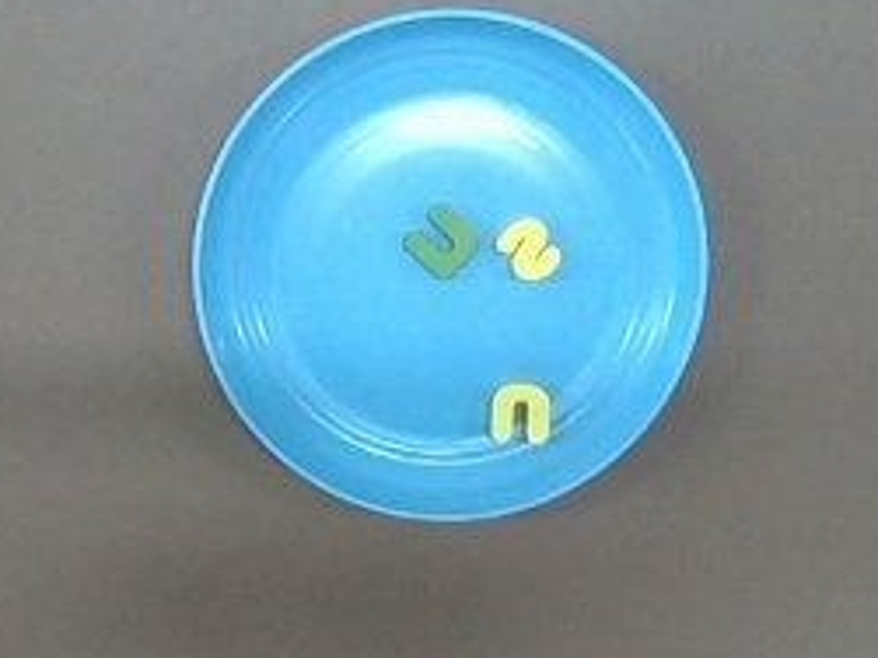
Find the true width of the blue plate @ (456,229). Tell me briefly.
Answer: Somewhere near 19.6 centimetres.
